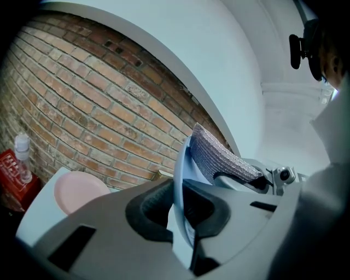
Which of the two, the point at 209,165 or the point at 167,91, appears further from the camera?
the point at 167,91

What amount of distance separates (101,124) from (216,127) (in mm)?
772

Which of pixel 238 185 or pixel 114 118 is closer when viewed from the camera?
pixel 238 185

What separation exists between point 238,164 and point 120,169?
1.568ft

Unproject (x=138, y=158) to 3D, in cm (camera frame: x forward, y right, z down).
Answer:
(40.6, -19.3, 9.8)

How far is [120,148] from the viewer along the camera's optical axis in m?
0.352

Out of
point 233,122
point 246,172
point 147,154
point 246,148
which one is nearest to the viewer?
point 246,172

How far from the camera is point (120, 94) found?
29.3 cm

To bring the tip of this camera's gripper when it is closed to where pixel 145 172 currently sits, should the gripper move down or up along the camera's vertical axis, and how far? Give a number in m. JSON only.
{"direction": "down", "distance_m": 0.135}

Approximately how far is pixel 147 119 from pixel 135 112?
0.065m

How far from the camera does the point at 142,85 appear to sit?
32.5 centimetres

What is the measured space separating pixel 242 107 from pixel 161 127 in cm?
65.1

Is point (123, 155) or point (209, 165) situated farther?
point (123, 155)

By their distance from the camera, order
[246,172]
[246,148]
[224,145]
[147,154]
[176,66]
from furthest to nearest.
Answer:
[246,148], [224,145], [147,154], [176,66], [246,172]

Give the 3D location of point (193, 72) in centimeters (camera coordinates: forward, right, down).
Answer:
(28.1, 7.7, -27.6)

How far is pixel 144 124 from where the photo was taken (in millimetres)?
380

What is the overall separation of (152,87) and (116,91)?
0.162 meters

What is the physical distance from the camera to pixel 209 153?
0.104m

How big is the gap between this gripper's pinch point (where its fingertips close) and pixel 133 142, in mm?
340

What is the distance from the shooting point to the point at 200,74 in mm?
295

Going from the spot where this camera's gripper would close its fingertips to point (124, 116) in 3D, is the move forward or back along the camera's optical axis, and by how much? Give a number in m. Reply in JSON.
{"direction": "forward", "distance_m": 0.217}

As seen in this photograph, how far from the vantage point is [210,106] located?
16.73 inches

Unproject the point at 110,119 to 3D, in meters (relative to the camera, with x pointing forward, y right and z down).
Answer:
(0.299, -0.279, -0.084)

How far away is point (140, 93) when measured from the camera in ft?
1.089

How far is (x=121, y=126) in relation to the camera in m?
0.331

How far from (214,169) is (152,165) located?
16.35 inches

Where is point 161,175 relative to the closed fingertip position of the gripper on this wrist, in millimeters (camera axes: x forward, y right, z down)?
(328, -86, 150)
